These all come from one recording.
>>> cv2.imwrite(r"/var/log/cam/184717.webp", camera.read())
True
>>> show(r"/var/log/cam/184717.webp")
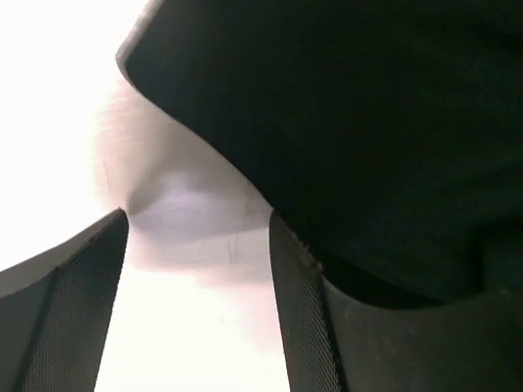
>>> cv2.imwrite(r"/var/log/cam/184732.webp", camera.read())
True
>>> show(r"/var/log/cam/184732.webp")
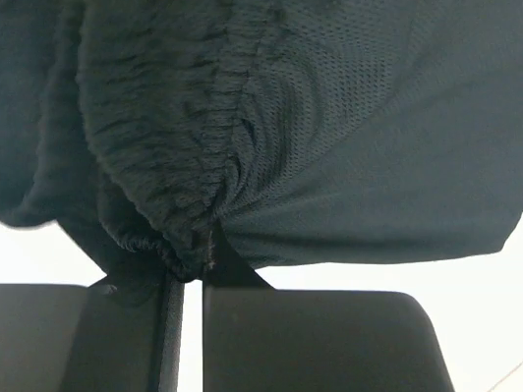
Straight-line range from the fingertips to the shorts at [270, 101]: 5 cm.
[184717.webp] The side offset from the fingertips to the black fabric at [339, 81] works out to 5 cm to the right.
